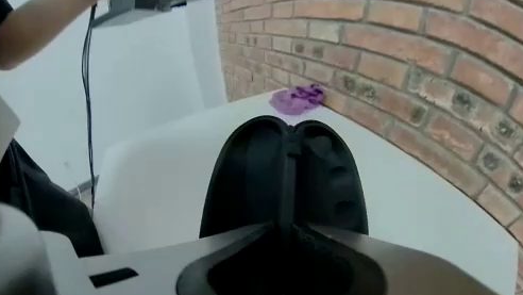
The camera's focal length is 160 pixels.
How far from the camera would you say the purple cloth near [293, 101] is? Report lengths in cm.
42.5cm
